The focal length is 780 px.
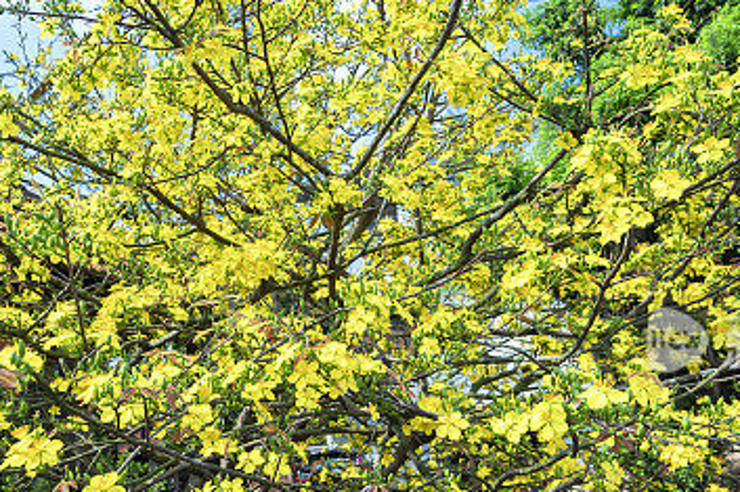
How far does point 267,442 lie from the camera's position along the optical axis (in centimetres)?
296

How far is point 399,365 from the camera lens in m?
2.96

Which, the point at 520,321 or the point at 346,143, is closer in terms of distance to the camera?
the point at 520,321

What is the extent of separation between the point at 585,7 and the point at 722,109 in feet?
2.18

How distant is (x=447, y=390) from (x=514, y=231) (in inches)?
49.1

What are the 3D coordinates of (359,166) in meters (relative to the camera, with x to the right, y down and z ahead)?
(-0.06, -0.31, 3.22)

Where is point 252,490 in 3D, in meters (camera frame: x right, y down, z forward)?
(-0.53, 1.11, 3.37)

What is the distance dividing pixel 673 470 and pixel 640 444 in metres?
0.21

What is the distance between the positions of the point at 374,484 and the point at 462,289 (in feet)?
4.96

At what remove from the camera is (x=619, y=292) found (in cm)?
350

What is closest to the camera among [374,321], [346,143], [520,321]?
[374,321]

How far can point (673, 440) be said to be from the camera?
8.15 ft

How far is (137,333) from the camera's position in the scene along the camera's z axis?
146 inches

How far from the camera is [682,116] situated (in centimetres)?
337

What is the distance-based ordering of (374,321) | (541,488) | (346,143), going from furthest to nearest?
(346,143), (541,488), (374,321)

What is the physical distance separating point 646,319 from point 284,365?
5.90 feet

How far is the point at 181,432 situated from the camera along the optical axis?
256 cm

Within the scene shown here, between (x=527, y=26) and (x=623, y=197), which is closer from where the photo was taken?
(x=623, y=197)

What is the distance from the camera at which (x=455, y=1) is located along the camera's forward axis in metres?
2.81

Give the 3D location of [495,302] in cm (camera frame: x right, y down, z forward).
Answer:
(57, 28, 375)

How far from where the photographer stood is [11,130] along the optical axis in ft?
11.7

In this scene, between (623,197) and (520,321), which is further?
(520,321)

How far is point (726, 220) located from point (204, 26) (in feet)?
8.44
